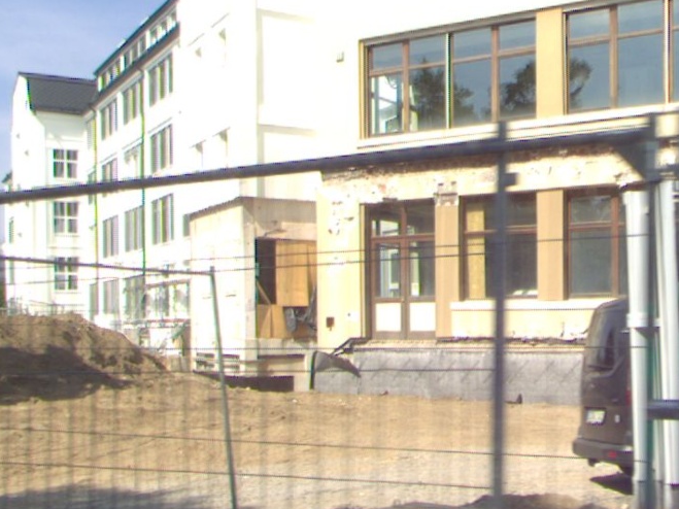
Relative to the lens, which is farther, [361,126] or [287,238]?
[287,238]

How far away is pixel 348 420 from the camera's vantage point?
636 inches

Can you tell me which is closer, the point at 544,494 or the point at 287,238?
the point at 544,494

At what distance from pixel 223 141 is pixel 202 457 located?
98.8 feet

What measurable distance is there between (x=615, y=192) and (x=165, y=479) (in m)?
15.4

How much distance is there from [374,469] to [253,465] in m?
1.53

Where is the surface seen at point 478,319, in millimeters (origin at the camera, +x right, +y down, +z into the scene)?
(3511, 1569, 25099)

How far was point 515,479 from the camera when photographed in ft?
33.9

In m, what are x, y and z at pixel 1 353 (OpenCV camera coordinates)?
(-8.15, 2.40, 26.12)

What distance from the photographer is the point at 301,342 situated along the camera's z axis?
132ft

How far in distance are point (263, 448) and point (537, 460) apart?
374cm

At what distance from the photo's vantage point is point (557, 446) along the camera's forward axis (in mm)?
13096

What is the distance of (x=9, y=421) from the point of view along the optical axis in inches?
644

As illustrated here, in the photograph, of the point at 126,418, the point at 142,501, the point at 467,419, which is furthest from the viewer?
the point at 126,418

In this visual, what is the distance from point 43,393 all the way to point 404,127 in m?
11.3

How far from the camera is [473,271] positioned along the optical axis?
2581 centimetres

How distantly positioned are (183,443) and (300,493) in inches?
172

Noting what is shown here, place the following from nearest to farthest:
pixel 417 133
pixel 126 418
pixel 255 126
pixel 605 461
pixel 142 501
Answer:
pixel 605 461 < pixel 142 501 < pixel 126 418 < pixel 417 133 < pixel 255 126

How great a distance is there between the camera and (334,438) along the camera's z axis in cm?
1423

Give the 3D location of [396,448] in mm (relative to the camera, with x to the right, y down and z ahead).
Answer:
(748, 2449, 13131)

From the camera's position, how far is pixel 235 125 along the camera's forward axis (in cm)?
3993

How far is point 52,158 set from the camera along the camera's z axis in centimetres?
8099

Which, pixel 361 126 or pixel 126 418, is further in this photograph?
pixel 361 126
